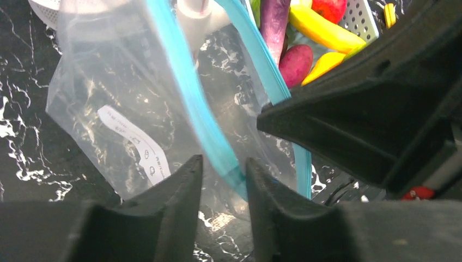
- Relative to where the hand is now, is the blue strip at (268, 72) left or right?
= right
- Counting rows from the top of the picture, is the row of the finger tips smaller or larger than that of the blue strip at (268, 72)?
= larger
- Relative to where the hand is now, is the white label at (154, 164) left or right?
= left
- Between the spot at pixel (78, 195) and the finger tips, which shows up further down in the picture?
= the spot at pixel (78, 195)
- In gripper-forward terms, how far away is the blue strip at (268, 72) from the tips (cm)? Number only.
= 3.5
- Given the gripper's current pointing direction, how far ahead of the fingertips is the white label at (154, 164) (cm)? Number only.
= 10.7
